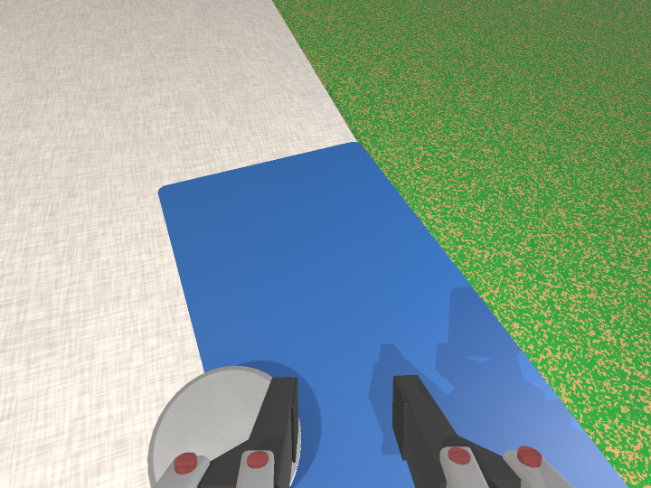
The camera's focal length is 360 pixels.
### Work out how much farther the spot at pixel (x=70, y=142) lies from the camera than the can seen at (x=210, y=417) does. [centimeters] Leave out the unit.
18.6

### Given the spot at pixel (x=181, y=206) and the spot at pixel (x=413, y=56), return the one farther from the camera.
spot at pixel (x=413, y=56)

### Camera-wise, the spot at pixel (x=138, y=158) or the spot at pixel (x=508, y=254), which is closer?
spot at pixel (x=138, y=158)

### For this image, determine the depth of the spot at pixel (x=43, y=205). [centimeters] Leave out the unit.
34.2

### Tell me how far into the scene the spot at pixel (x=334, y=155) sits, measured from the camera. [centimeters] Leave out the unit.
41.5

